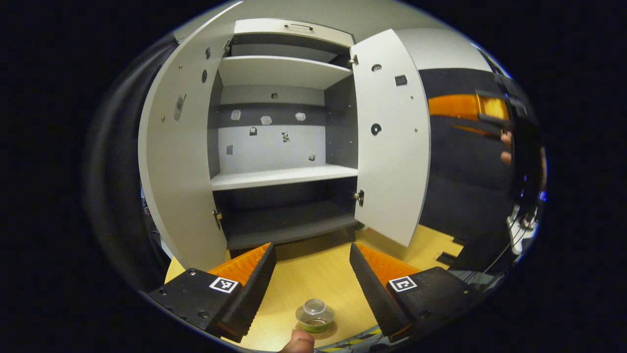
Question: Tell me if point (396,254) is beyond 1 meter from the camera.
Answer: no

